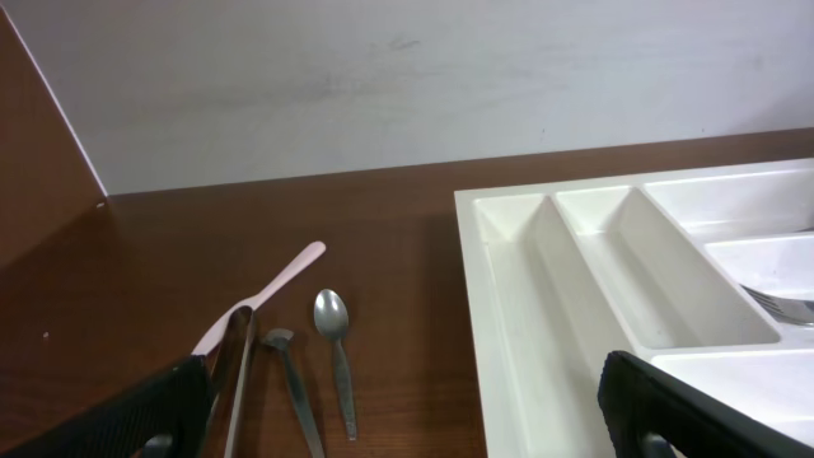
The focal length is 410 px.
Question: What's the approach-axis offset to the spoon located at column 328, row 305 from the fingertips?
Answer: 0.200 m

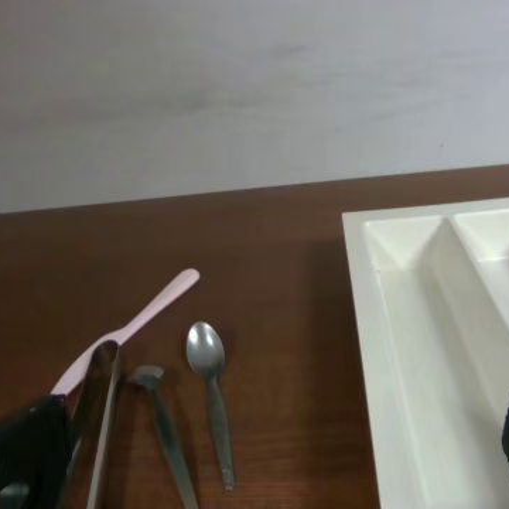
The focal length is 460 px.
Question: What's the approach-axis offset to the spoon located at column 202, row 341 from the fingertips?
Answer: 0.200 m

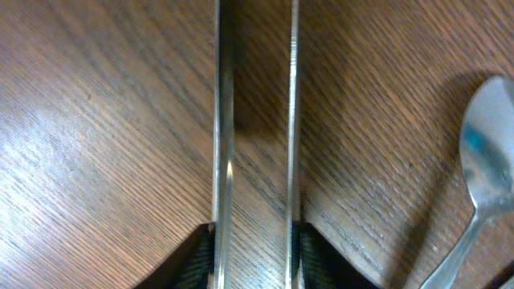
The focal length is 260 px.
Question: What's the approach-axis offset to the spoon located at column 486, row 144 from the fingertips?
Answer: 0.009 m

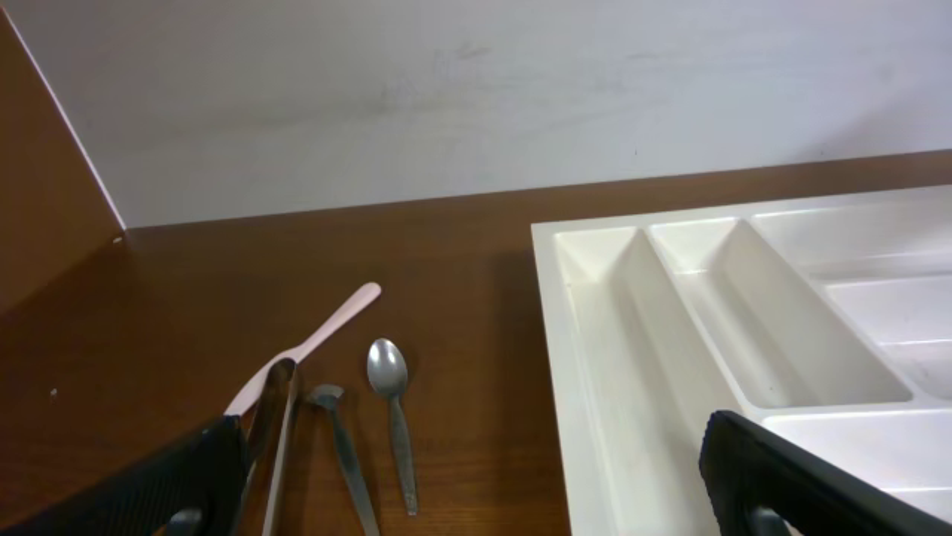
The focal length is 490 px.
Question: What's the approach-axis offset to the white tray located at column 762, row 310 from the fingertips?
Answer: 0.239 m

